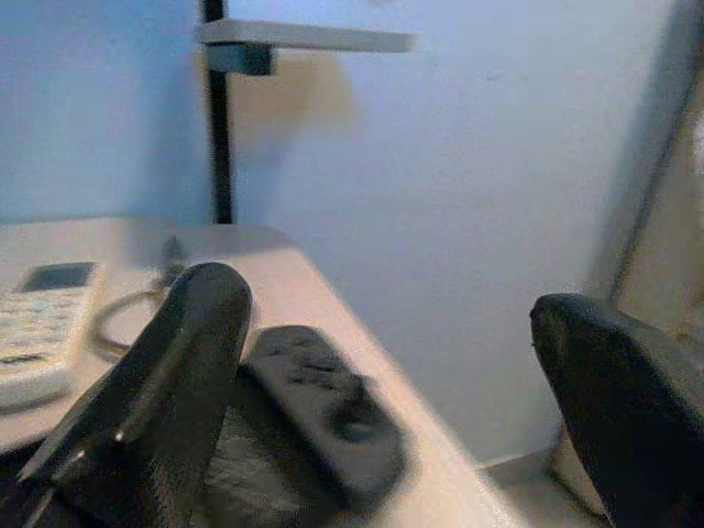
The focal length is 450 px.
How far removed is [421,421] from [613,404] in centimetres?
15.7

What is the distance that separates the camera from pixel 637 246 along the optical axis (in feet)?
2.73

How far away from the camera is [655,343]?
0.230 ft

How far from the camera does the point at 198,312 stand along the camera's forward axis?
0.07 metres

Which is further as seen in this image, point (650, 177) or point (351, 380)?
point (650, 177)

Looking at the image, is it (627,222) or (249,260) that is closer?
(249,260)

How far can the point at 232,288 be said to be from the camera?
3.48 inches

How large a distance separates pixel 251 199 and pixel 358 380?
0.37 m

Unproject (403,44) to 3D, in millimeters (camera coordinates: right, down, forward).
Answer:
(36, -167, 343)

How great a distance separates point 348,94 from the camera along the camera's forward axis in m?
0.51

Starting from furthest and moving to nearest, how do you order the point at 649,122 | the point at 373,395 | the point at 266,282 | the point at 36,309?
1. the point at 649,122
2. the point at 266,282
3. the point at 36,309
4. the point at 373,395

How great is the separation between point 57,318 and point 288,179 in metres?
0.32

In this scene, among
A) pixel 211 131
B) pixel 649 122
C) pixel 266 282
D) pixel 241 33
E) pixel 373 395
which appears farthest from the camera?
pixel 649 122

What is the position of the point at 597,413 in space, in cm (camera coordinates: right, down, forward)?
(4.2, 2.6, 7.7)

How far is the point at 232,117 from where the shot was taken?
1.530ft

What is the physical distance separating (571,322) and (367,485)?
9.2 cm

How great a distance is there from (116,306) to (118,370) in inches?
10.21

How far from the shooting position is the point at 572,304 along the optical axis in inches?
3.49

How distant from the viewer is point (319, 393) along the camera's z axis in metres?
0.18

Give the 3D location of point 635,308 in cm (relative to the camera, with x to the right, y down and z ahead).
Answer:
(52.1, 8.5, 83.1)

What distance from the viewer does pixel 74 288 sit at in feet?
0.92

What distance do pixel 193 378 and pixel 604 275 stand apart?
3.130 ft
